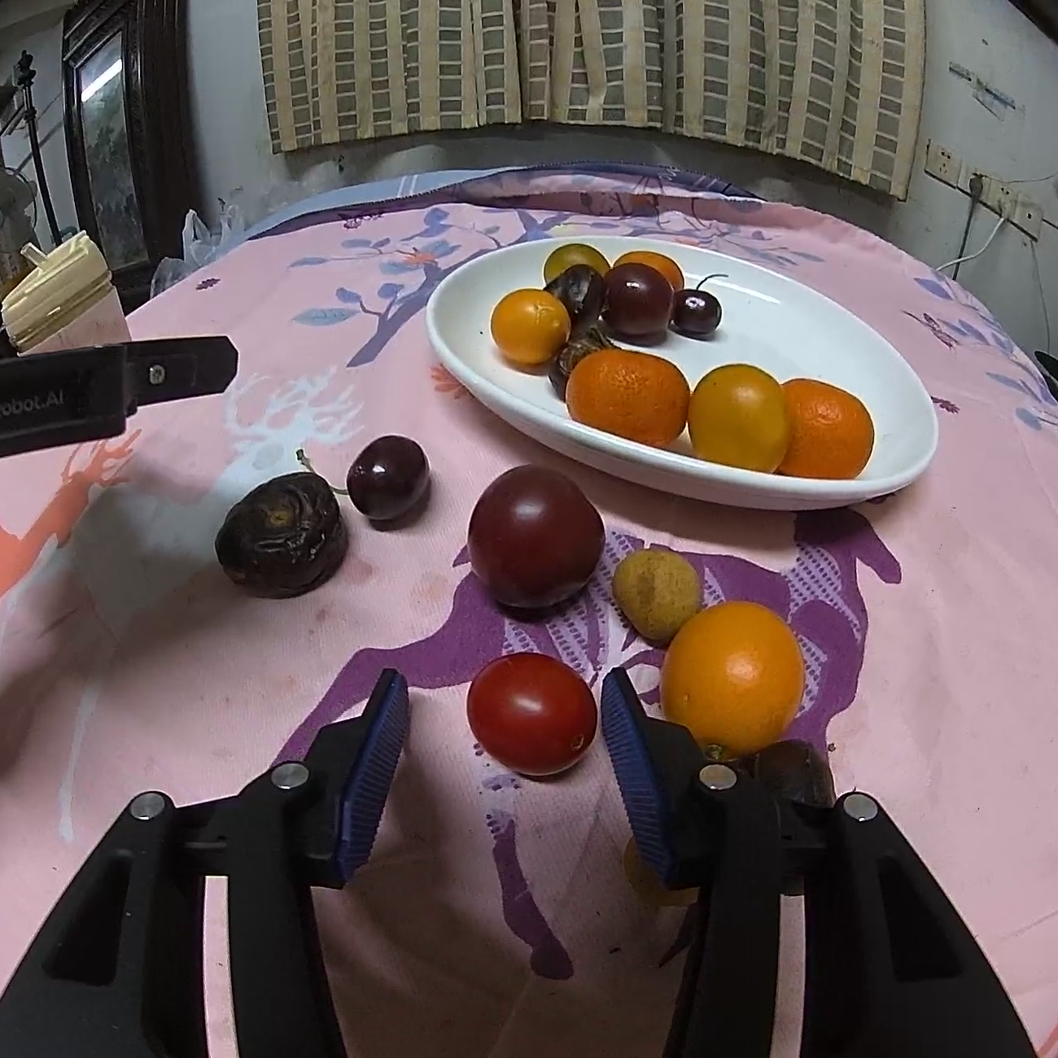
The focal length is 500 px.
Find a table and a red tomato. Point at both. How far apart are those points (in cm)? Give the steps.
Table: at (178, 652), depth ≈ 14.0 cm
Red tomato: at (532, 714), depth ≈ 10.5 cm
Difference in the image plane ≈ 11.5 cm
Depth difference = 14.0 - 10.5 = 3.5 cm
Distance = √(difference in the image plane² + depth difference²) = √(11.5² + 3.5²) = 12.0 cm
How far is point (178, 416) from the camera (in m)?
0.23
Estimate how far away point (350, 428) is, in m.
0.21
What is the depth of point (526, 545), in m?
0.13
